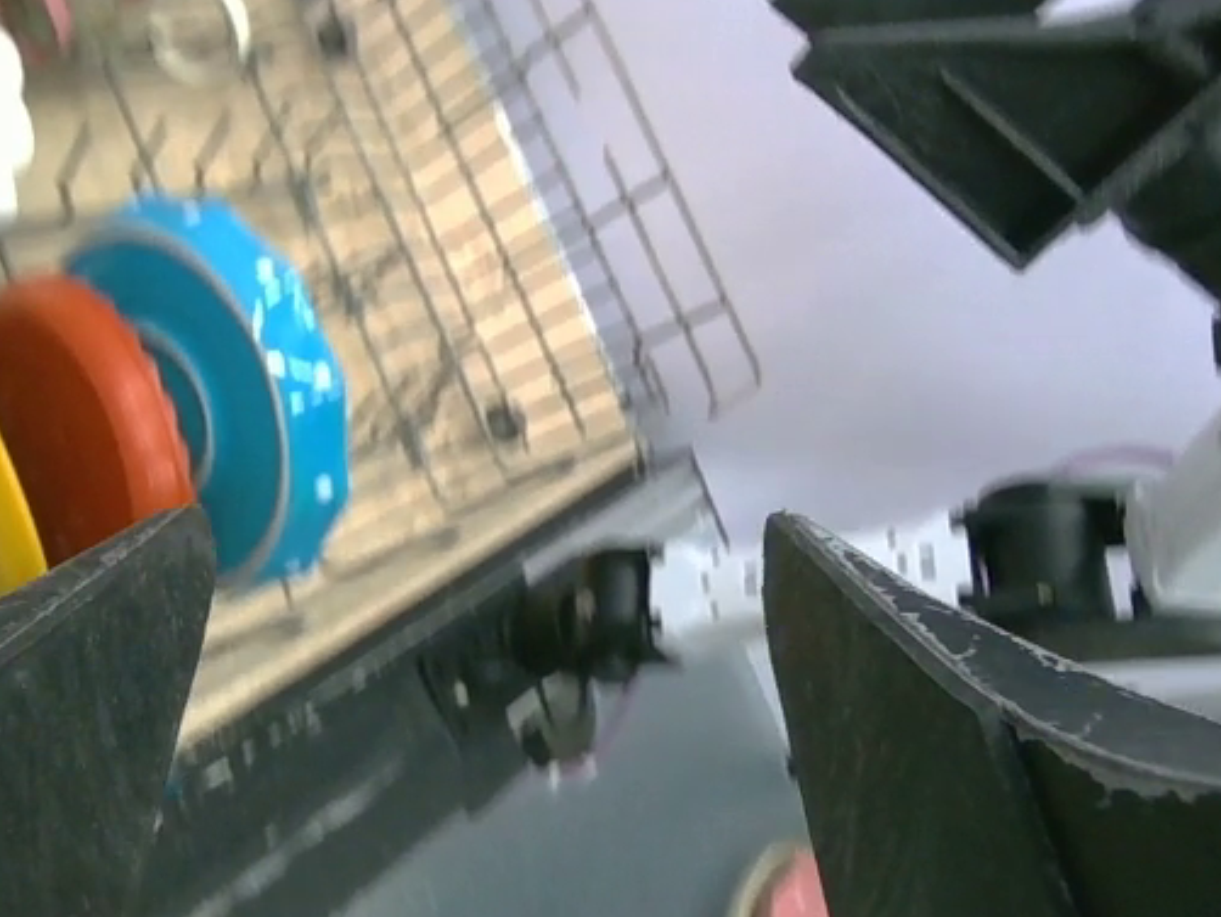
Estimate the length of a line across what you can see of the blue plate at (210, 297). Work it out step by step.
Real span ≈ 17.5 cm
Opposite edges: (146, 199), (323, 550)
Apparent span = √((323 - 146)² + (550 - 199)²) = 393 px
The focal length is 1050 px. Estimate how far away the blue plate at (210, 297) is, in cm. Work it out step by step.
Distance = focal length · real span / apparent span = 1050 · 17.5 / 393 = 46.8 cm
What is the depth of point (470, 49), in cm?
97.1
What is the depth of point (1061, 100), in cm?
27.4
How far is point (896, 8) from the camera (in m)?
0.356
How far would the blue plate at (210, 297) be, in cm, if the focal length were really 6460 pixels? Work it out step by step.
Distance = focal length · real span / apparent span = 6460 · 17.5 / 393 = 287.7 cm
